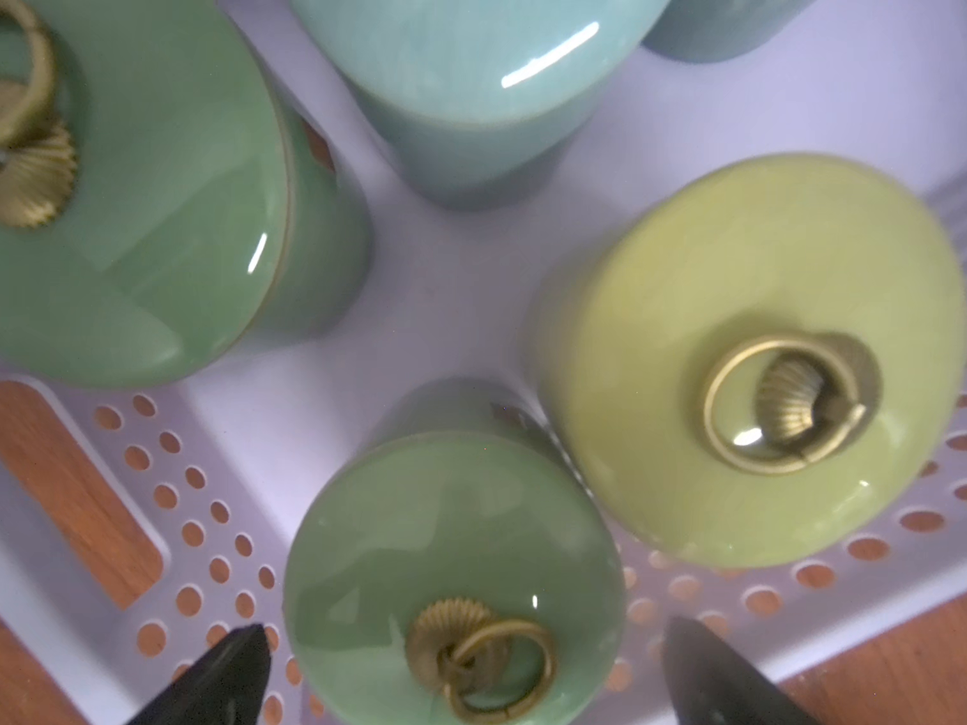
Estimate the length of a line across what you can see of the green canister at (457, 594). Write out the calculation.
Actual span ≈ 7.7 cm
Opposite edges: (308, 683), (597, 513)
Apparent span = √((597 − 308)² + (683 − 513)²) = 335 px
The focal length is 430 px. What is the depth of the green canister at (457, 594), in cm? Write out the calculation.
Depth = focal length × actual span ÷ apparent span = 430 × 7.7 ÷ 335 = 9.9 cm
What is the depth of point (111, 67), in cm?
7.6
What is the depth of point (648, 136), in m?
0.16
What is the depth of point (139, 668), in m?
0.12
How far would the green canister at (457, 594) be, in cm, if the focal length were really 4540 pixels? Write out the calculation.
Depth = focal length × actual span ÷ apparent span = 4540 × 7.7 ÷ 335 = 104.4 cm
